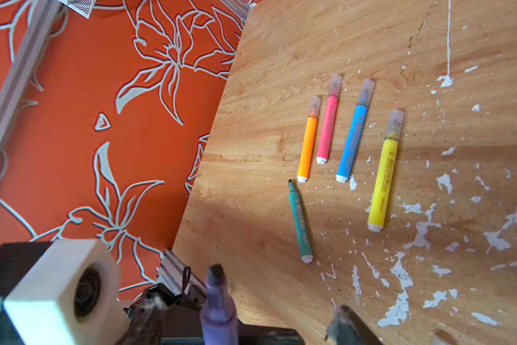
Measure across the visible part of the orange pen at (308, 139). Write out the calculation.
Physical size ≈ 13.8 cm
Edge pixels: (301, 182), (316, 95)
Apparent size = sqrt((316 - 301)^2 + (182 - 95)^2) = 88 px
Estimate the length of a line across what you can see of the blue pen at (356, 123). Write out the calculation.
Physical size ≈ 13.7 cm
Edge pixels: (341, 182), (369, 79)
Apparent size = sqrt((369 - 341)^2 + (182 - 79)^2) = 107 px
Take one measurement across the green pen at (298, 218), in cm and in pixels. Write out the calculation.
Physical size ≈ 12.2 cm
Edge pixels: (290, 179), (308, 263)
Apparent size = sqrt((308 - 290)^2 + (263 - 179)^2) = 86 px
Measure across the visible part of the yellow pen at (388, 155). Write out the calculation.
Physical size ≈ 13.6 cm
Edge pixels: (374, 231), (398, 109)
Apparent size = sqrt((398 - 374)^2 + (231 - 109)^2) = 124 px
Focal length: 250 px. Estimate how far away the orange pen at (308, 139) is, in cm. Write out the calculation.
Depth = focal length * physical size / apparent size = 250 * 13.8 / 88 = 39.2 cm
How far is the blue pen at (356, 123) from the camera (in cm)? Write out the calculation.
Depth = focal length * physical size / apparent size = 250 * 13.7 / 107 = 32.0 cm
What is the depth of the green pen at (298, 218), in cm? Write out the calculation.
Depth = focal length * physical size / apparent size = 250 * 12.2 / 86 = 35.5 cm
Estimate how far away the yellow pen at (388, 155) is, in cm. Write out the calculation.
Depth = focal length * physical size / apparent size = 250 * 13.6 / 124 = 27.4 cm
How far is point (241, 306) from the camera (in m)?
0.410
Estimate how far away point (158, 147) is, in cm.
69.6
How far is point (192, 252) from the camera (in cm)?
59.3
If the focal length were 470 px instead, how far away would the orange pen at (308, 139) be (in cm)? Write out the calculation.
Depth = focal length * physical size / apparent size = 470 * 13.8 / 88 = 73.7 cm
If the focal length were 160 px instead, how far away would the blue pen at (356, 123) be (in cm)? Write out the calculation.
Depth = focal length * physical size / apparent size = 160 * 13.7 / 107 = 20.5 cm
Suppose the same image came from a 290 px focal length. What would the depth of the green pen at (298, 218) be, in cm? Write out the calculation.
Depth = focal length * physical size / apparent size = 290 * 12.2 / 86 = 41.1 cm
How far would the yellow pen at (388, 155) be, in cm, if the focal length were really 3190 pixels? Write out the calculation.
Depth = focal length * physical size / apparent size = 3190 * 13.6 / 124 = 349.9 cm
